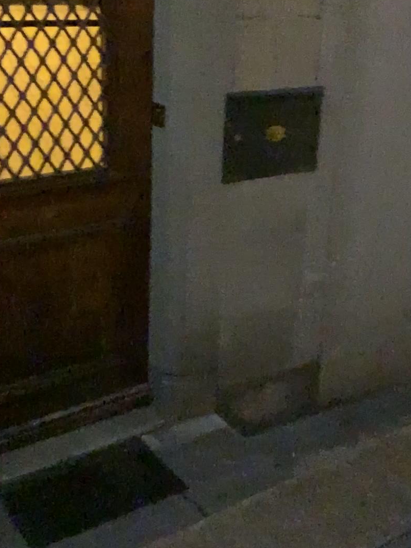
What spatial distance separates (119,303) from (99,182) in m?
0.51

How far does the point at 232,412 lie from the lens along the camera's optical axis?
3618 mm

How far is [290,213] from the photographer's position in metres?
3.45

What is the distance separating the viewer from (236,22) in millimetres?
2962

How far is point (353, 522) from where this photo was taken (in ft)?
7.03

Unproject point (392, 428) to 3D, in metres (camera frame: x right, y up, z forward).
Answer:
(0.59, -0.49, 2.67)

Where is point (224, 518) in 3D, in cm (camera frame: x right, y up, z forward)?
(5, -60, 213)

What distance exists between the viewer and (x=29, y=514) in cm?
291

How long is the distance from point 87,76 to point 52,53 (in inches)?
6.1

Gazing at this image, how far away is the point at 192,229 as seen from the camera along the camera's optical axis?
10.4ft

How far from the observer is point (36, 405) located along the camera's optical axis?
3247 mm

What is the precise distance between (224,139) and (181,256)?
48 centimetres

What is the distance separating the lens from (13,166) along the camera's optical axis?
2867mm

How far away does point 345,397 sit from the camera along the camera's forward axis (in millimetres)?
4011

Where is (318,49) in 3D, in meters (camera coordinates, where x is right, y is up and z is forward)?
(0.45, 0.89, 3.23)
